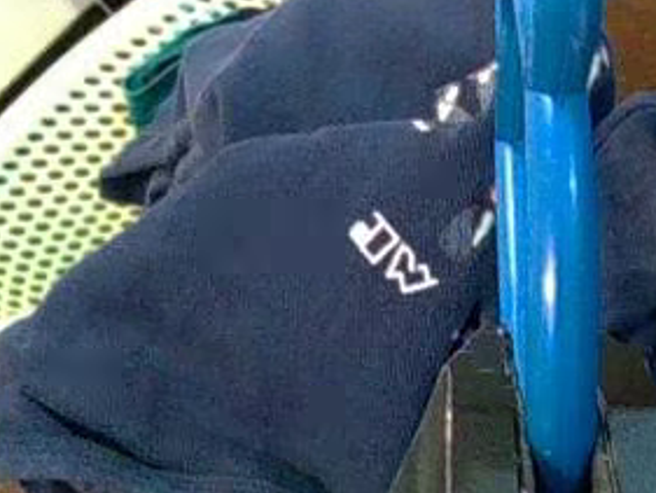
[request] What's the additional depth of the spot at x=155, y=237 compared with the spot at x=580, y=470? [cm] Tell me briefly.
[reply] Roughly 19.8 centimetres.
[request] Need to know if the spot at x=89, y=176 is further from the camera than the spot at x=239, y=225. (Y/N)
[reply] Y.
[request] I want to know how far the spot at x=402, y=202 is from the camera. [cm] Tell me briefly.
[reply] The camera is 24.0 centimetres from the spot at x=402, y=202.
[request] Work out how far the spot at x=201, y=484 is from the camera's viewpoint. [cm] Tell me briefly.
[reply] Close to 27.4 centimetres.
[request] Where along the depth axis is the spot at x=542, y=22, counting from the camera? [cm] Tell me briefly.
[reply] I'd estimate 8.4 centimetres.
[request] Give me the direct distance from the spot at x=89, y=176 to the spot at x=155, y=237. [cm] Tell me briefly.
[reply] Close to 28.9 centimetres.
